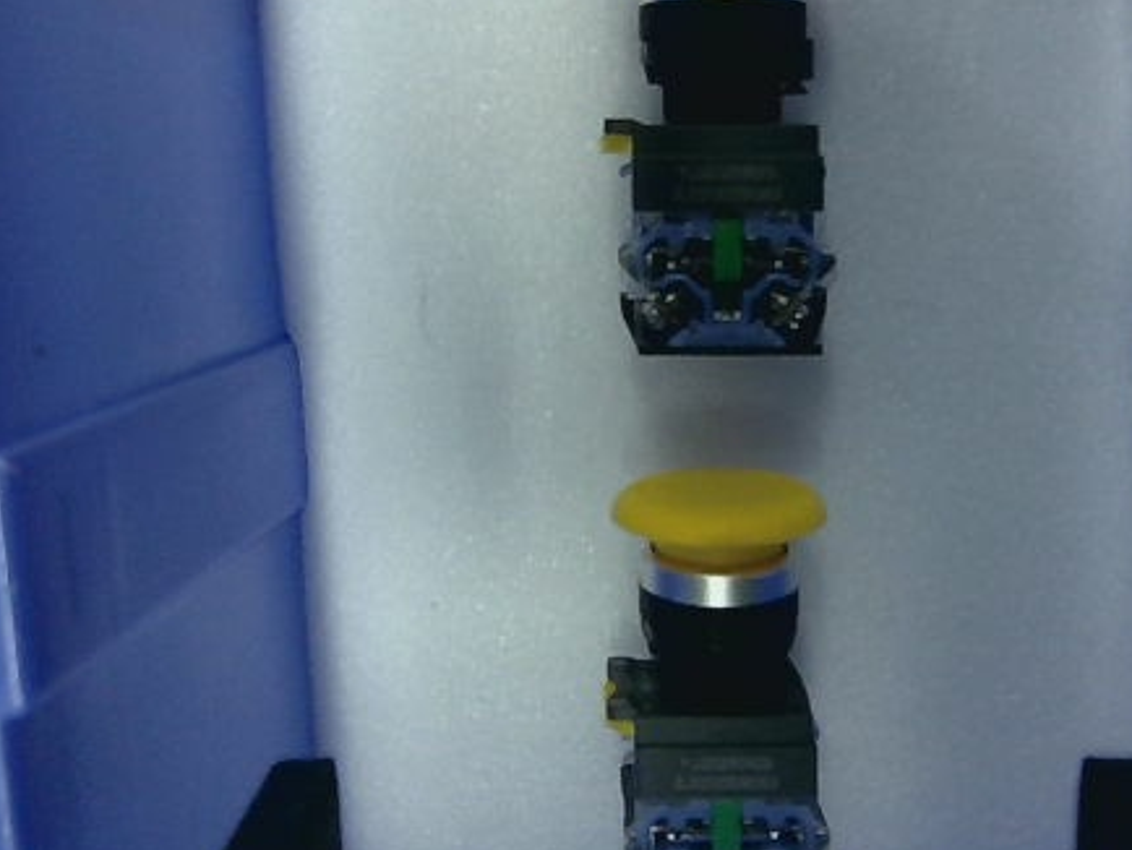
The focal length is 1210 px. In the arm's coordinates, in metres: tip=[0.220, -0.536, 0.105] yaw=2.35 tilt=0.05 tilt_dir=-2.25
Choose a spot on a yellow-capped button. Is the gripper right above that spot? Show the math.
Yellow-capped button: at (708, 520)
Where the gripper would land: (700, 657)
Error right in the image ≈ 0.001 m
Error up in the image ≈ 0.025 m
Image right, in the arm's axes = (cos(yaw), sin(yaw)) = (cos(2.35), sin(2.35)) = (-0.703, 0.711)
Image up, in the arm's axes = (-sin(yaw), cos(yaw)) = (-0.711, -0.703)
Move = error right × image right + error up × image up = 0.001 × (-0.703, 0.711) + 0.025 × (-0.711, -0.703) = (-0.018, -0.017) m
Goal = tip + move = (0.220, -0.536) + (-0.018, -0.017) = (0.202, -0.553) m
Distance to move = √((-0.018)² + (-0.017)²) = 0.025 m
Lined up (within 0.02 m)? 0.025 ≥ 0.02, so no
